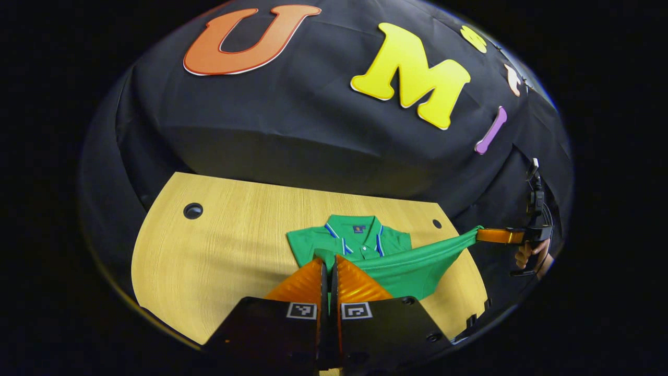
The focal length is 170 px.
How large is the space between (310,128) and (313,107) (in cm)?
5.6

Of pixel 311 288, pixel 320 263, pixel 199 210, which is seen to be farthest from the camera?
pixel 199 210

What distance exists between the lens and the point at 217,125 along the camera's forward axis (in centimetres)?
28.1

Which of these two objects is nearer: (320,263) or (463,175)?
(320,263)

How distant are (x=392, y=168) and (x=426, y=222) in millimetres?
285

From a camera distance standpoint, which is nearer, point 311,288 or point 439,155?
point 311,288

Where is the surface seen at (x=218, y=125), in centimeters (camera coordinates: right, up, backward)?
(-25.5, 16.8, -28.1)

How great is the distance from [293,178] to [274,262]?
0.256 metres

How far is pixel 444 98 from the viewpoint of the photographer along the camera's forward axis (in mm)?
317

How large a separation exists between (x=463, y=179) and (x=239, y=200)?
0.886 meters

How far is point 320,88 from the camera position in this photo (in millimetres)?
286

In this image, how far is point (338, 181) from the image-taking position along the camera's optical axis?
0.482 metres

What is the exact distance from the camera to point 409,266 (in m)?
0.169

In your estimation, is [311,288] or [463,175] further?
[463,175]

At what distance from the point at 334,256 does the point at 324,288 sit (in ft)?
0.165

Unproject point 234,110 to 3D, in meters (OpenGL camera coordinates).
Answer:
(-0.211, 0.196, -0.272)

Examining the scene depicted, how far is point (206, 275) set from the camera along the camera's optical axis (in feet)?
0.642

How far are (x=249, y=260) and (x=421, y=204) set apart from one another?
670mm

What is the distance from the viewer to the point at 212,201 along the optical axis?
12.96 inches

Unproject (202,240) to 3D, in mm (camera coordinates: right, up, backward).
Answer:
(-264, -113, -246)

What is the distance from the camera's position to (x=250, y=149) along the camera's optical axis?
35.0cm

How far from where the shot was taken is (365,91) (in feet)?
0.995

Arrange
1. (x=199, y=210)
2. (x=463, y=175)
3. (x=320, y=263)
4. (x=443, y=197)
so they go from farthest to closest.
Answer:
(x=443, y=197) → (x=463, y=175) → (x=199, y=210) → (x=320, y=263)
